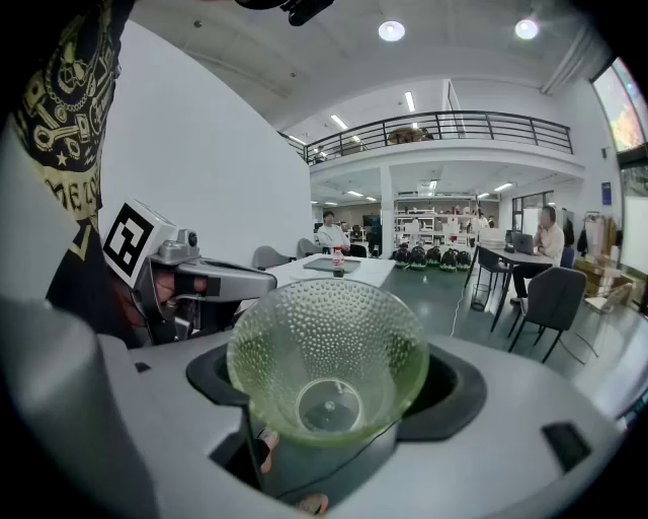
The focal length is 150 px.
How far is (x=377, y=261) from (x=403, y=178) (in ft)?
15.82

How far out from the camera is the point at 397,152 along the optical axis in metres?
2.92

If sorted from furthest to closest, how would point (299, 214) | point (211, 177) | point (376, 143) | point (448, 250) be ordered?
point (376, 143), point (448, 250), point (299, 214), point (211, 177)

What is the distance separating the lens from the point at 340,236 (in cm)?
272.3

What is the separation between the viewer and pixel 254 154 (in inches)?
59.77

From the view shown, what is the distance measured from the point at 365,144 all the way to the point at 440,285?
12.791ft

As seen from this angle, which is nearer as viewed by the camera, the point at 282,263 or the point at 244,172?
the point at 244,172

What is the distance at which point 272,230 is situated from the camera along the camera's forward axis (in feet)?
6.23

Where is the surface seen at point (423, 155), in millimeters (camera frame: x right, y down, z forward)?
(2080, -2197, 2669)

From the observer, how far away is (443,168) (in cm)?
313.9

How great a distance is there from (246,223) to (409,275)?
9.092 feet

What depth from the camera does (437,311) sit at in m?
1.51

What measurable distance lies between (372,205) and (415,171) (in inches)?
160.06

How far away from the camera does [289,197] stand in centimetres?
208.7

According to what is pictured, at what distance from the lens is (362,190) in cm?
616.6

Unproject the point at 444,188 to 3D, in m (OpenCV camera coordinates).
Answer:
(4.557, -2.659, 4.843)

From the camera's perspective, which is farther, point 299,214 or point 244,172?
point 299,214

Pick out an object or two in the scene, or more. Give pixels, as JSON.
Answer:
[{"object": "cup", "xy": [327, 344]}]
